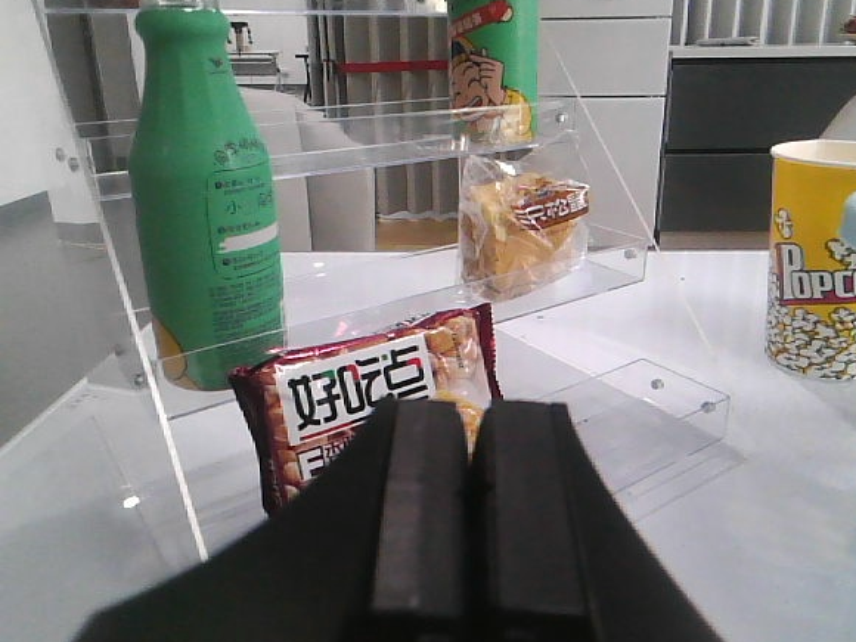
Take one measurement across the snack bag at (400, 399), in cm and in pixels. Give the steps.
Real size ≈ 13.1 cm
Opposite edges: (254, 438), (493, 375)
Size in the image = √((493 - 254)² + (438 - 375)²) = 247 px
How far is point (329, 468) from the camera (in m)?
0.093
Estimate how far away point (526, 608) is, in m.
0.070
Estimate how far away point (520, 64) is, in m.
0.515
